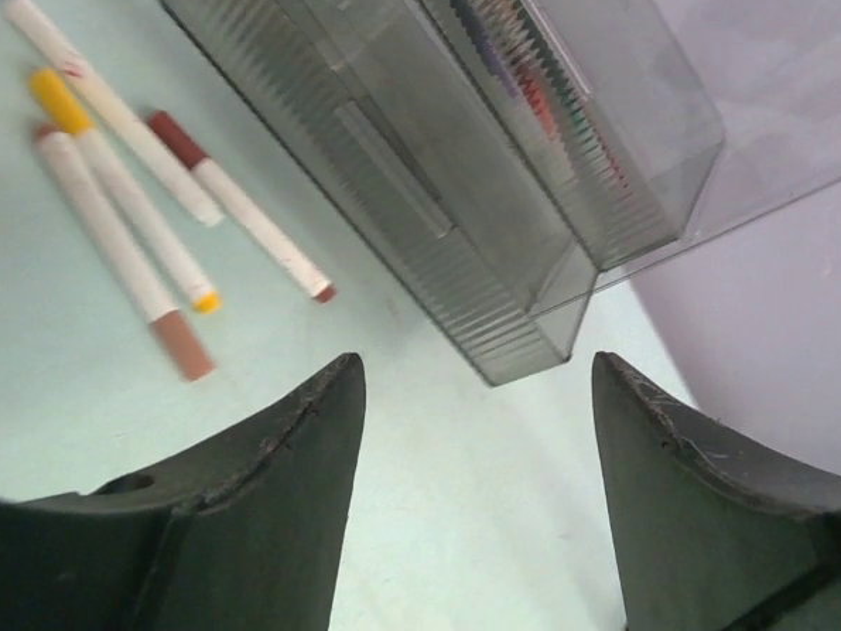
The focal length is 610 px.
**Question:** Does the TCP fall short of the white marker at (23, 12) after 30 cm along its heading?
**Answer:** No.

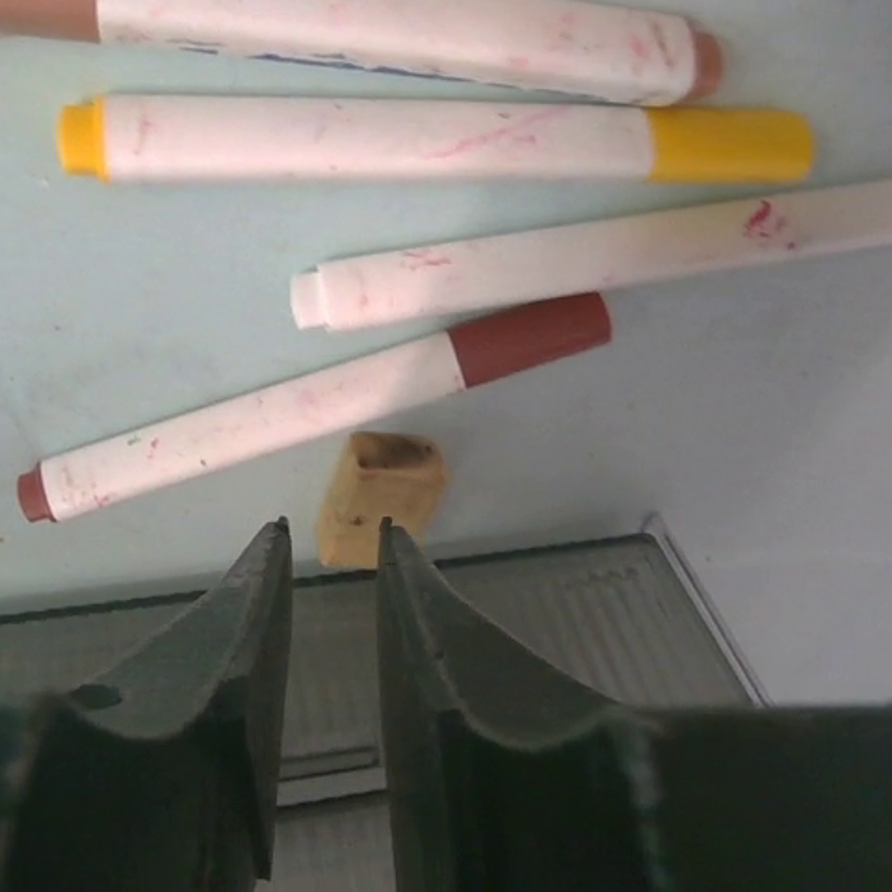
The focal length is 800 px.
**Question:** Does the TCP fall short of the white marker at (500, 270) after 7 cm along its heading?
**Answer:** No.

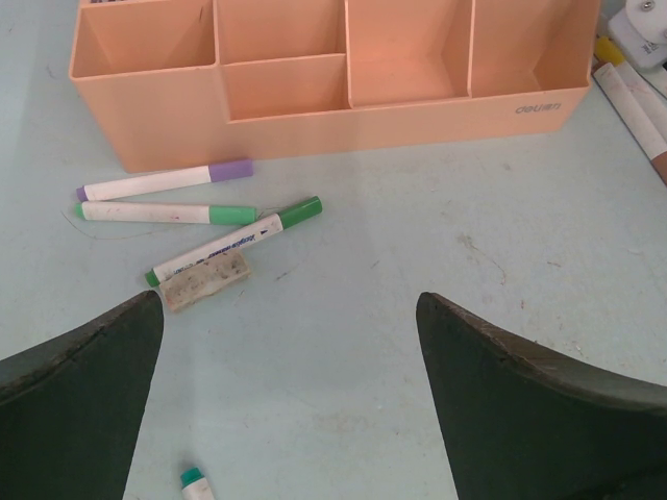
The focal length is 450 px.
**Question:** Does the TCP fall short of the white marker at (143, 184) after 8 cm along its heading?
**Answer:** Yes.

